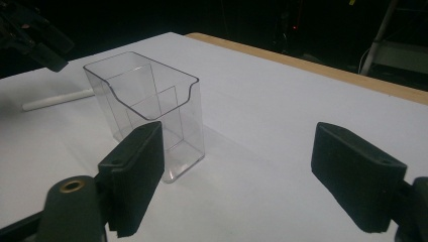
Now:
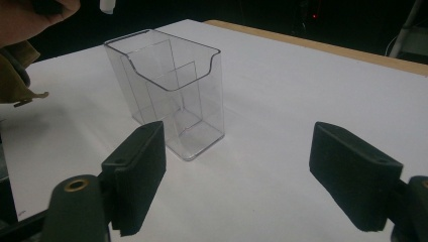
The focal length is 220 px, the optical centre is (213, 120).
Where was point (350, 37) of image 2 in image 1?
[328, 48]
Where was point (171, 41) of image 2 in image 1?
[152, 66]
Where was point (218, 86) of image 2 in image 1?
[197, 111]
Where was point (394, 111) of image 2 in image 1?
[361, 129]
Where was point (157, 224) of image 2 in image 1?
out of view
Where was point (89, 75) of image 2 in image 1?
[69, 91]
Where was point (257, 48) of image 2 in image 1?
[238, 65]
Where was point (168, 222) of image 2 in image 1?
out of view
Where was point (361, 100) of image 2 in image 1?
[333, 118]
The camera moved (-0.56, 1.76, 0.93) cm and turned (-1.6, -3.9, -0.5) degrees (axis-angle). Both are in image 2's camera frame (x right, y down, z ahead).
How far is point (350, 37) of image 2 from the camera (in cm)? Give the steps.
Match in image 1: (328, 48)
Lens distortion: small
With the camera's turn undone = (328, 48) rotated by (1.6, 3.9, 0.5) degrees = (350, 39)
Disparity in y = 39 - 37 = 2 px, too small to triangulate
Depth: about 179.2 cm
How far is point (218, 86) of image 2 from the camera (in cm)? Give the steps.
Match in image 1: (197, 111)
Lens distortion: small
With the camera's turn undone = (197, 111) rotated by (1.6, 3.9, 0.5) degrees = (212, 105)
Disparity in y = 105 - 86 = 19 px
Pixels from centre = 105 - 120 = -15 px
Depth = (focal length * move down - pixels from centre * move ahead) / disparity = (220 * 1.76 - (-15) * 0.93) / 19 = (387.2 - (-13.95)) / 19 = 401.15 / 19 = 21.1 cm
